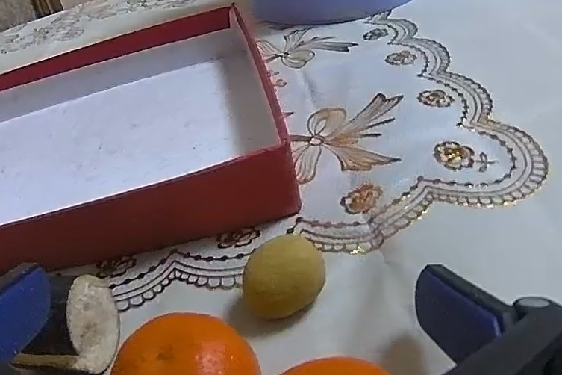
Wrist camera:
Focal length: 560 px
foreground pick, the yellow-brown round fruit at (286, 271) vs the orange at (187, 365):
The orange
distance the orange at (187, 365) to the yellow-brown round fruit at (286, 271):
5.1 cm
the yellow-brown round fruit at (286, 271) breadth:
2.9 cm
